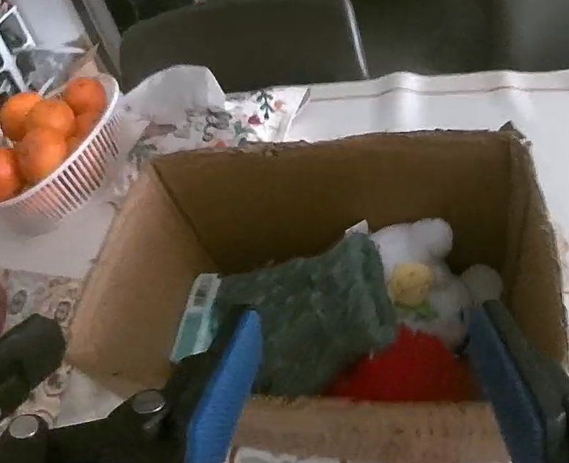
Q: The spot at pixel (424,37) is further than the spot at pixel (287,367) by how much?
[A] 147.7 cm
[B] 296.2 cm
A: [A] 147.7 cm
Q: distance from camera to the spot at pixel (397,28)?
[A] 180.9 cm
[B] 98.3 cm
A: [A] 180.9 cm
Q: Is the spot at pixel (381,300) located more distant from the camera compared to the spot at pixel (2,253)?
[A] Yes
[B] No
A: [B] No
Q: From where this photo was taken, how far away is the spot at pixel (205,157)?
[A] 12.5 cm
[B] 27.4 cm
[C] 60.0 cm
[D] 131.5 cm
A: [B] 27.4 cm
Q: How much distance lies between the spot at pixel (136,256) and the spot at pixel (287,367), point to point?
[A] 11.5 cm
[B] 23.6 cm
A: [A] 11.5 cm
Q: What's the camera depth reading for the spot at pixel (136,256)?
[A] 47.3 cm
[B] 27.1 cm
A: [B] 27.1 cm
